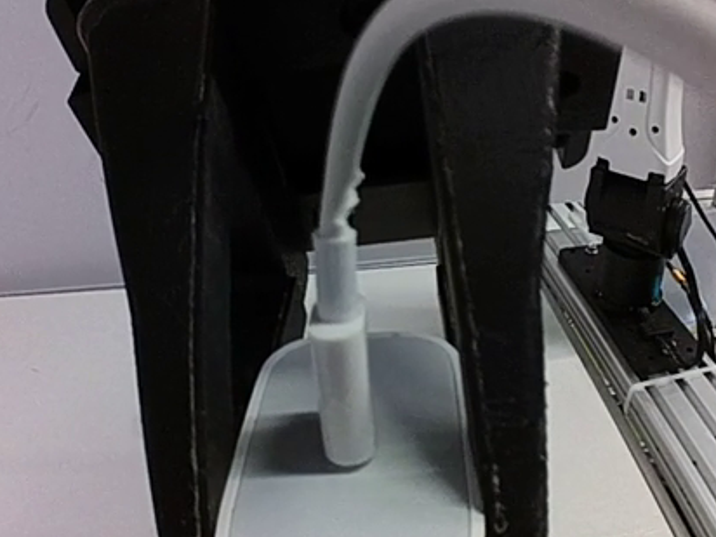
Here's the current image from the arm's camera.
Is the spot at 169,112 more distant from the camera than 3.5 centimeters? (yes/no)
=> Yes.
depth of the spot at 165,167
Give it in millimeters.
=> Around 68 millimeters.
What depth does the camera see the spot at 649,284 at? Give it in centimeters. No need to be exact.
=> Around 48 centimeters.
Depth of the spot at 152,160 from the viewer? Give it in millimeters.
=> Around 69 millimeters.
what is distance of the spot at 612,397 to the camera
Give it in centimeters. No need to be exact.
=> Around 44 centimeters.
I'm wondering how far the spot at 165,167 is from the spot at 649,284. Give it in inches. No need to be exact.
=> Around 20 inches.
